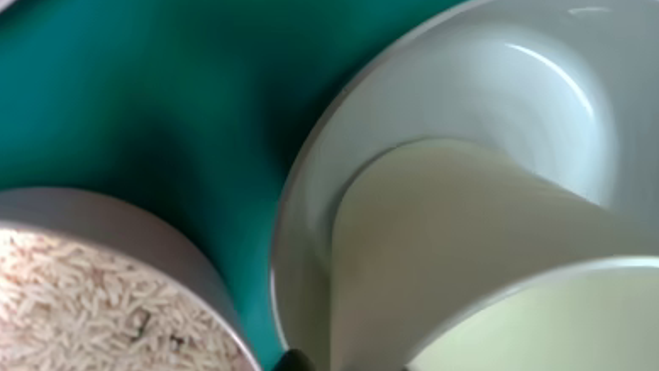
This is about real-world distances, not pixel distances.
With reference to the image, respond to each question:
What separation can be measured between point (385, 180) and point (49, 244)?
91 millimetres

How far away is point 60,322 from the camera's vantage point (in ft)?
0.507

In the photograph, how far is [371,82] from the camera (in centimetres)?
14.2

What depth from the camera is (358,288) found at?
107mm

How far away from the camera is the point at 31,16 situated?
137 mm

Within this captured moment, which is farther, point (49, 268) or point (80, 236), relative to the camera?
point (49, 268)

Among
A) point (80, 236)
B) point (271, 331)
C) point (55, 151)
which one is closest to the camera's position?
point (80, 236)

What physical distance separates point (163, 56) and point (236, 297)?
0.075 metres

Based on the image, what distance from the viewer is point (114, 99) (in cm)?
14.6

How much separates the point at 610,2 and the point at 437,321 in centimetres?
8.4

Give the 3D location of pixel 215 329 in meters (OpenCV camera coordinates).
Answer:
(-0.031, 0.040, 0.152)

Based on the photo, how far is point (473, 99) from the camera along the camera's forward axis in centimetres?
15.1

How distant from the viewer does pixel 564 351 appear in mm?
133

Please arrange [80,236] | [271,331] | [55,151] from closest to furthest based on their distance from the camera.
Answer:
1. [80,236]
2. [55,151]
3. [271,331]

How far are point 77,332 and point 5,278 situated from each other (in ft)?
0.078

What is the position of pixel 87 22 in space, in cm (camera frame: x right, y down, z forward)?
(-6.1, -4.1, 13.9)

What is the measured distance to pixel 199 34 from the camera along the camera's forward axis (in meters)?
0.143

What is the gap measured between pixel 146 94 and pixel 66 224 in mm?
39

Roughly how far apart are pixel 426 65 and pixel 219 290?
0.081 meters

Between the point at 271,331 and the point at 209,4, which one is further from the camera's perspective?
the point at 271,331

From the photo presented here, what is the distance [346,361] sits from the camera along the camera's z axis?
0.093 m

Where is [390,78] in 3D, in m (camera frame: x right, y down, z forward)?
(0.016, -0.028, 0.144)
